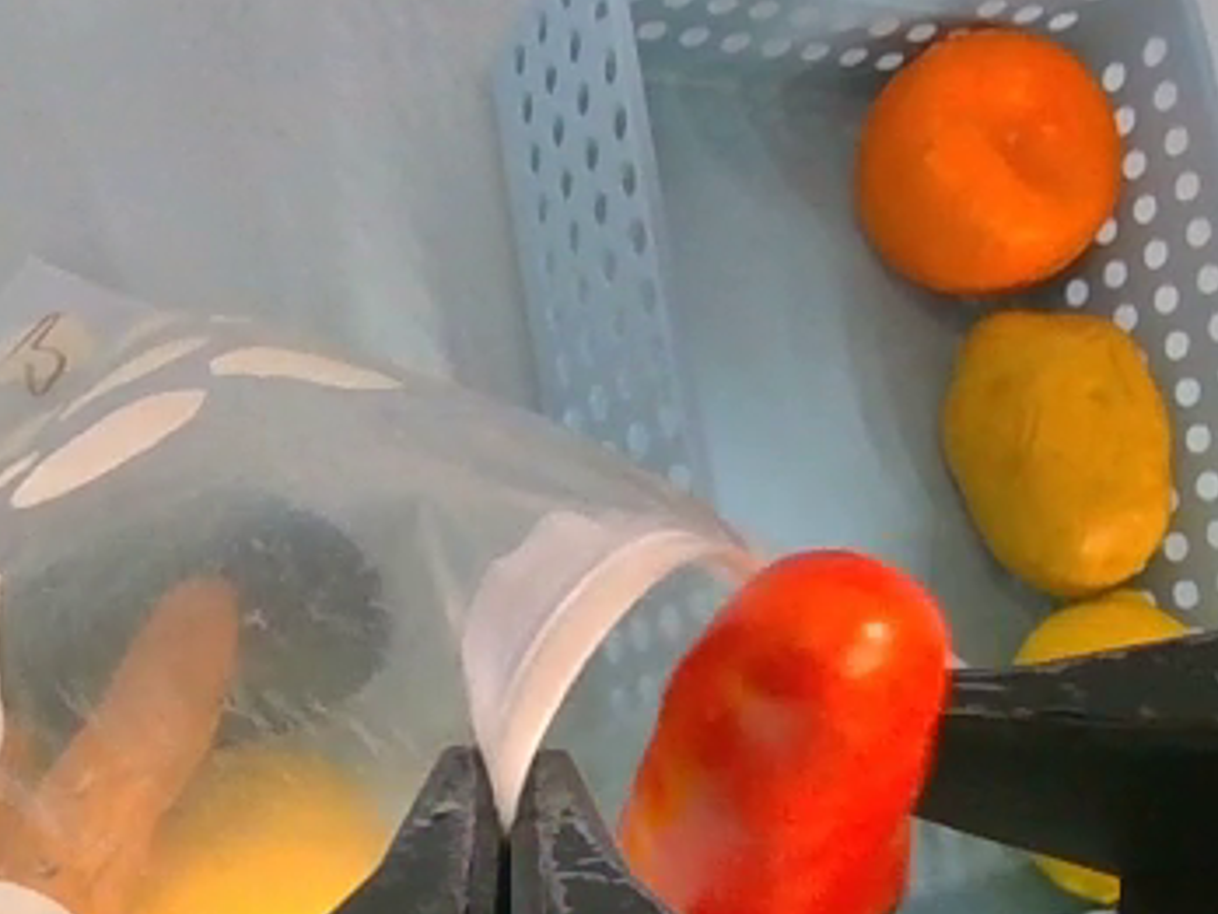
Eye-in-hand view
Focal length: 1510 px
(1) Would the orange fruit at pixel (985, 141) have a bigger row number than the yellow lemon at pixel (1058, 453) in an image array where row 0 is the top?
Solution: no
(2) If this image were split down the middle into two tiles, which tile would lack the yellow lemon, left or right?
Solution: left
